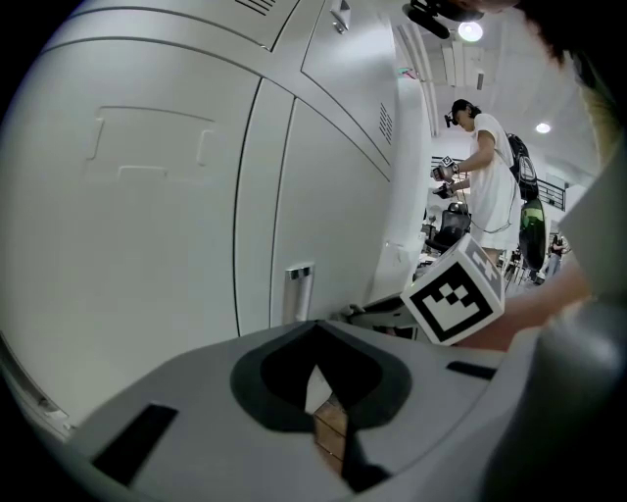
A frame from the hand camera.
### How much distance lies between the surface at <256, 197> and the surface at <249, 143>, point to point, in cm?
about 3.5 cm

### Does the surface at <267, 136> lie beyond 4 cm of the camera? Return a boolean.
true

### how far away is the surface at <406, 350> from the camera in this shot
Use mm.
about 60 mm

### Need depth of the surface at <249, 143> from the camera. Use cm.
about 7.5 cm

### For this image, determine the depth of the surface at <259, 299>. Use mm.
about 113 mm

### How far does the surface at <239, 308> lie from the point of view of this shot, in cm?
about 10.1 cm

